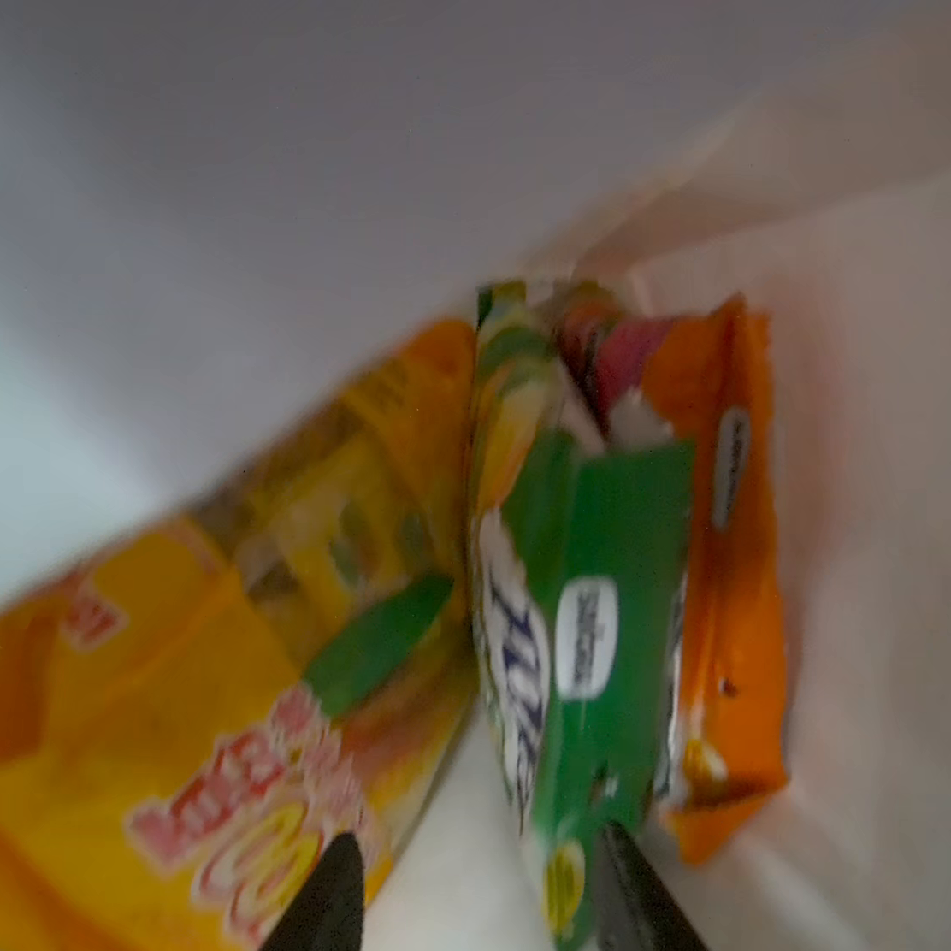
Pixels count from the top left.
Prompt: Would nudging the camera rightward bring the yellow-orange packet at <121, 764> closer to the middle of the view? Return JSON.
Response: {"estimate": "no"}

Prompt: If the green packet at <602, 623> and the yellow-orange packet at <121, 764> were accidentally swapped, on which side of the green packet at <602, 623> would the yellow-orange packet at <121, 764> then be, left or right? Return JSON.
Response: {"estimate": "right"}

